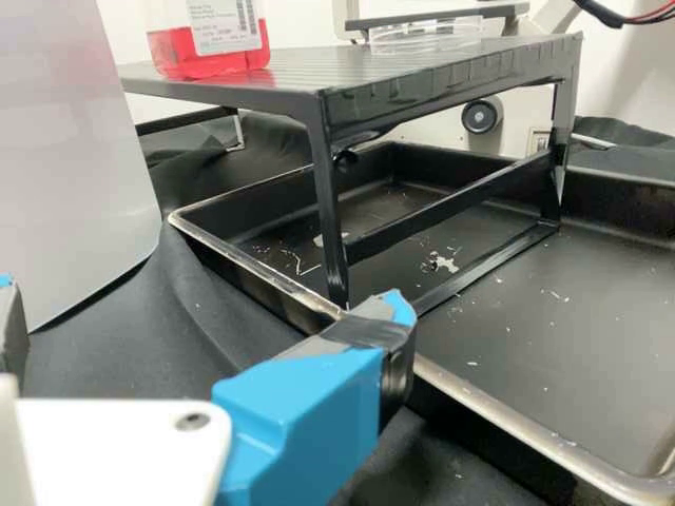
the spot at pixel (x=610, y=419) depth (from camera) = 22.5 cm
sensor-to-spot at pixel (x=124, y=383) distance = 28.1 cm
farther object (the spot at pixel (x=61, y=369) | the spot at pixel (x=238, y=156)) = the spot at pixel (x=238, y=156)
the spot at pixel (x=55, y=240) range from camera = 33.5 cm
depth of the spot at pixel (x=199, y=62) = 32.9 cm
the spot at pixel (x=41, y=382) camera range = 29.1 cm
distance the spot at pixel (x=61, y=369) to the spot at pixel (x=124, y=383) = 5.1 cm
